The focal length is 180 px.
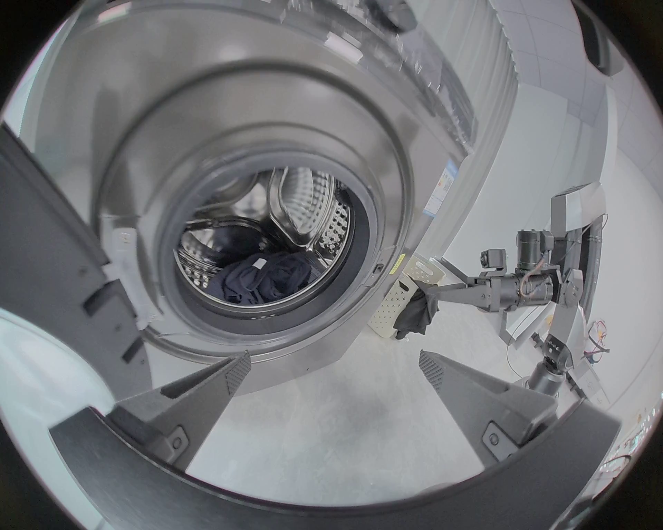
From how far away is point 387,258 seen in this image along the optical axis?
35.3 centimetres

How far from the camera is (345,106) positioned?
0.455 ft

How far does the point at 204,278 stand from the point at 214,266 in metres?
0.06

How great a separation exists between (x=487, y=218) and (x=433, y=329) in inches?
66.97

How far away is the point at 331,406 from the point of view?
1.622ft

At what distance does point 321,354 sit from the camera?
0.49 metres

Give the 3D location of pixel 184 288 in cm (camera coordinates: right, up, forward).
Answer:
(-20.0, -3.4, 20.2)

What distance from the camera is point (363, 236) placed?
0.971 feet

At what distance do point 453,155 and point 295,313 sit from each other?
0.43 m

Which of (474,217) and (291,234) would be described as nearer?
(291,234)

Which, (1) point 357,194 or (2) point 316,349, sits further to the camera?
(2) point 316,349

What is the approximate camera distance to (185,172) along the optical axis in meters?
0.11

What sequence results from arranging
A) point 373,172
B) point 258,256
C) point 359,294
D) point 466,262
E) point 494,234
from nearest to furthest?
point 373,172 < point 359,294 < point 258,256 < point 494,234 < point 466,262

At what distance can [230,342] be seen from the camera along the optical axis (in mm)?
268

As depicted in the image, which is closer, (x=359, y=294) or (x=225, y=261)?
(x=359, y=294)

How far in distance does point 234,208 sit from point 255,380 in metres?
0.45

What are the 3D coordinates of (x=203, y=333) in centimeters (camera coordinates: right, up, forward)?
(-19.4, -10.5, 22.6)

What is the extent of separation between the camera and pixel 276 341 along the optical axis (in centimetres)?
33.7

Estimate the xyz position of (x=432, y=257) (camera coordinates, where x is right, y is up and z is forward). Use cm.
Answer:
(127.9, 8.3, 208.9)

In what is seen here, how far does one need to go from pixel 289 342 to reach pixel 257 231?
0.32 m

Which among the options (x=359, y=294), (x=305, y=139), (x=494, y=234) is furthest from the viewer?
(x=494, y=234)

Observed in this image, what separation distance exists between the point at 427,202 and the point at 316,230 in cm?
36.4

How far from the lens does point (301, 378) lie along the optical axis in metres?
0.55
